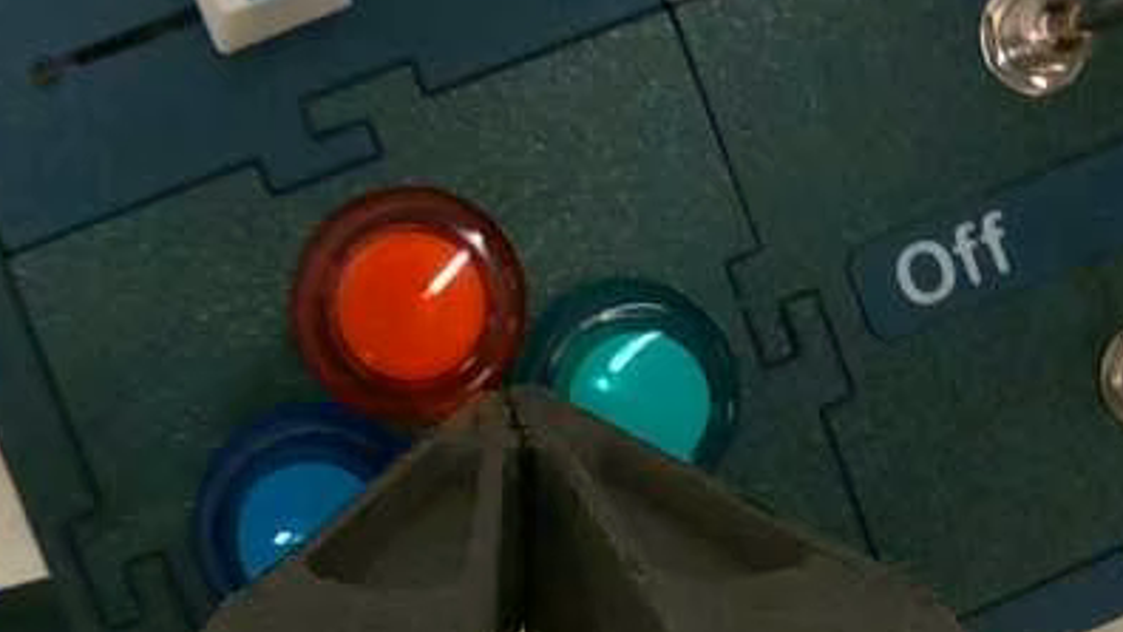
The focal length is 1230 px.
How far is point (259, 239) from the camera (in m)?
0.172
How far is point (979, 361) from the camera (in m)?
0.181
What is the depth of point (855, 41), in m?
0.179
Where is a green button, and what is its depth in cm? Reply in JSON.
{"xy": [636, 375], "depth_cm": 16.8}
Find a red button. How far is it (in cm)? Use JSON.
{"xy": [406, 298], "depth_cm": 16.5}
